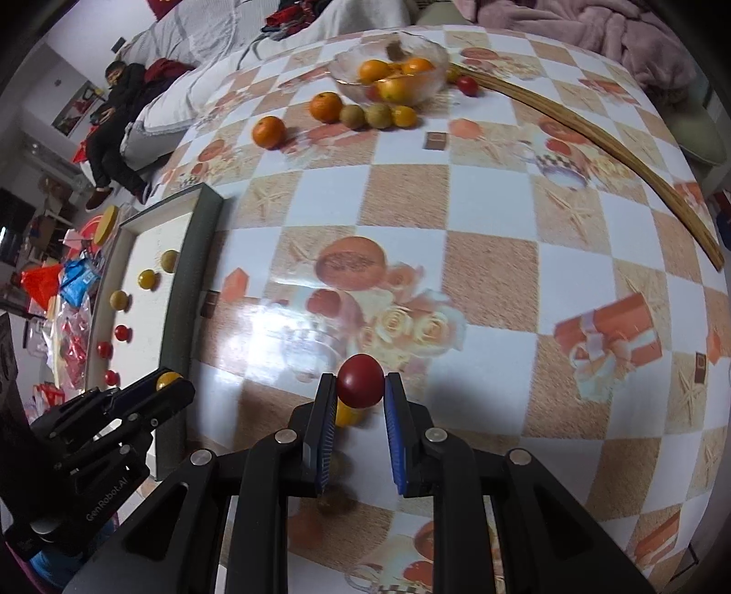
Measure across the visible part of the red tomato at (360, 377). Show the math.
Physical span ~ 2.5 cm
Edge pixels: (360, 353), (360, 409)
Span in the image = 409 - 353 = 56 px
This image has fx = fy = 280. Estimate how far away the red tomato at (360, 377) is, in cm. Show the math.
Depth = focal length * physical span / span in the image = 280 * 2.5 / 56 = 12.5 cm
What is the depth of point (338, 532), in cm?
14.9
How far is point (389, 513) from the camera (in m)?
0.146
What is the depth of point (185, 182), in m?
0.308
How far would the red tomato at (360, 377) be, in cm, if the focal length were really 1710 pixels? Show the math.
Depth = focal length * physical span / span in the image = 1710 * 2.5 / 56 = 76.3 cm
